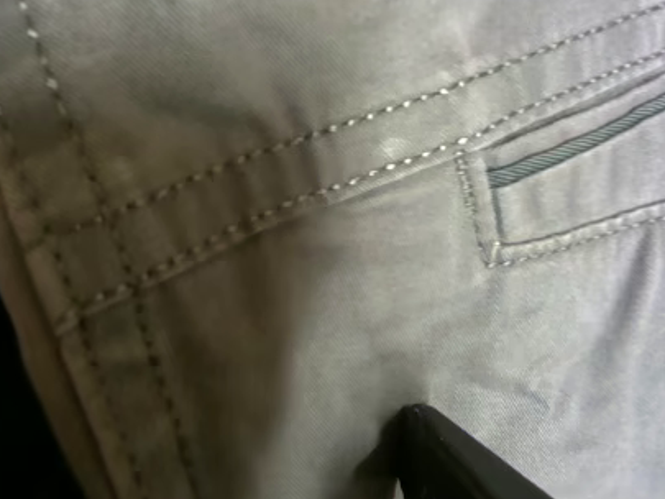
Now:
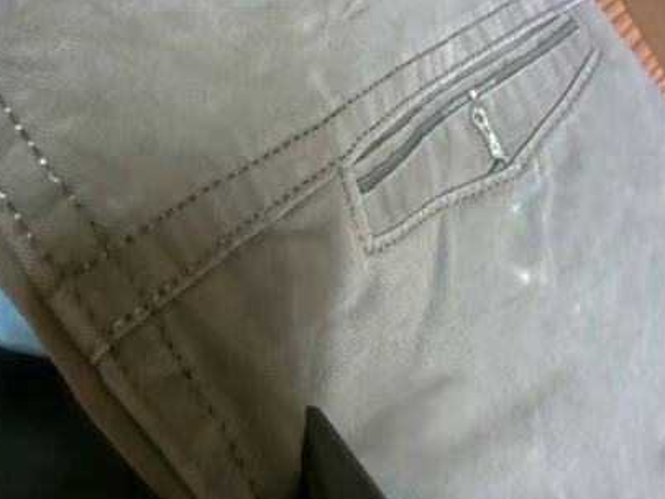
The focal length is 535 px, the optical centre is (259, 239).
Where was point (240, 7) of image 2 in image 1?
out of view
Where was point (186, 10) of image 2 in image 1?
out of view
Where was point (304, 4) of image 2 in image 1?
out of view
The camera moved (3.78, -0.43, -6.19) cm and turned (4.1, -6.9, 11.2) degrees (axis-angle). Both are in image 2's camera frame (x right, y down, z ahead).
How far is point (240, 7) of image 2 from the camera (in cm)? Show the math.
Same point in image 1: out of view, so can't triangulate
Depth: about 14.9 cm
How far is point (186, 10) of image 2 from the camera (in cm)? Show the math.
Same point in image 1: out of view, so can't triangulate
Depth: about 14.2 cm
